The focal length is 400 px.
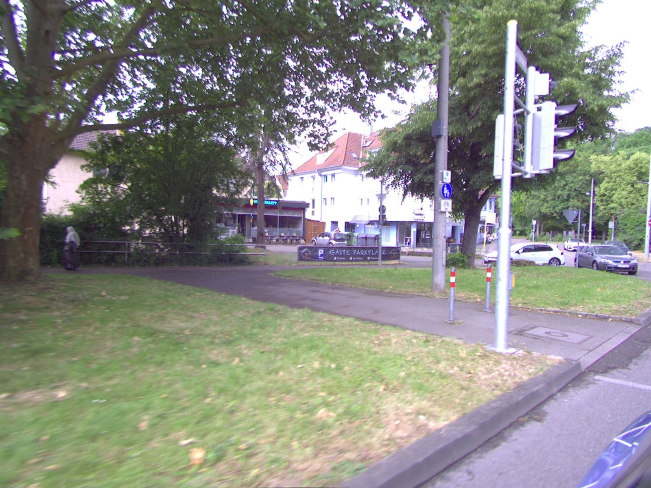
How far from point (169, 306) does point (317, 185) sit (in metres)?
44.7

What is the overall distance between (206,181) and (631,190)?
4993 centimetres

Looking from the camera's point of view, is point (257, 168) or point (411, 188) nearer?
point (411, 188)

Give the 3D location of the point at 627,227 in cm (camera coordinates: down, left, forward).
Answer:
(-157, -3010, 4220)

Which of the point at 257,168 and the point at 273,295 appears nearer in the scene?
the point at 273,295

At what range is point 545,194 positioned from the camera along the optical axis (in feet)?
252

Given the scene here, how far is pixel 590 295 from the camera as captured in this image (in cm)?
1022

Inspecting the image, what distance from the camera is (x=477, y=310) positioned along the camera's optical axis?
832 centimetres

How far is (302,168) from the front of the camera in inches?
2115

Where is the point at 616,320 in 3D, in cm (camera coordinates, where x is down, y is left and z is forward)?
(138, -544, 793)

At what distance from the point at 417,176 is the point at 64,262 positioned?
14.8m

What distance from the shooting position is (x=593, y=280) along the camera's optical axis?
531 inches

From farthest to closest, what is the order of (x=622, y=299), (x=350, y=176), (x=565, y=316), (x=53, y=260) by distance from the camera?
(x=350, y=176) → (x=53, y=260) → (x=622, y=299) → (x=565, y=316)

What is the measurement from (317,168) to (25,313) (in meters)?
45.9

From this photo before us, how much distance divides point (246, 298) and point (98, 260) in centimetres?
1144

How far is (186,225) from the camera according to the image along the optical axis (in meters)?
18.6

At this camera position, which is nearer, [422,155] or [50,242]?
[50,242]

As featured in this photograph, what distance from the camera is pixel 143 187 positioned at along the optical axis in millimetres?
19749

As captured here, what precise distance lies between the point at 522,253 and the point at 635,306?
14975 mm

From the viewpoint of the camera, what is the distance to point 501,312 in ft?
26.8

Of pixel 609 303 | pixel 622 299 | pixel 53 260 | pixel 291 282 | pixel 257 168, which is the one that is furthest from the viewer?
pixel 257 168

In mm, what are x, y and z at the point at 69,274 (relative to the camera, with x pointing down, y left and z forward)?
(912, 7960, 12142)

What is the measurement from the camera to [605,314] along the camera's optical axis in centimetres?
823
